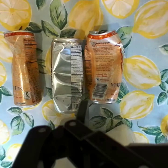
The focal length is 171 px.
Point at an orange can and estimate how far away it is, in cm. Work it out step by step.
Pixel: (25, 67)
Opposite edges: (19, 30), (30, 105)
Apparent size = sqrt((30 - 19)^2 + (105 - 30)^2) = 76 px
Real size: about 15.2 cm
Distance from the camera = focal length * real size / apparent size = 171 * 15.2 / 76 = 34.2 cm
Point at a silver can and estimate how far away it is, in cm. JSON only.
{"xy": [67, 75], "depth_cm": 34.6}
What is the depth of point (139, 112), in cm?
40.4
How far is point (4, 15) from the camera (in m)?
0.368
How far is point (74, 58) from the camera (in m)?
0.336
